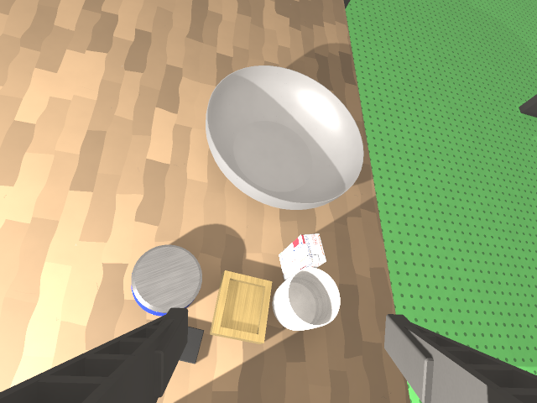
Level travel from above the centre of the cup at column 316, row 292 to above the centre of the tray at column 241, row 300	8.1 centimeters
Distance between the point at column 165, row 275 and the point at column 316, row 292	21.5 centimeters
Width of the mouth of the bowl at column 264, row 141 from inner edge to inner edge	25.5 centimeters
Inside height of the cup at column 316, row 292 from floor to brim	6.3 centimeters
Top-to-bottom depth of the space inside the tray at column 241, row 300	0.8 centimeters
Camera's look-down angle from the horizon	57 degrees
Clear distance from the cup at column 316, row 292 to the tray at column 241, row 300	0.8 centimeters
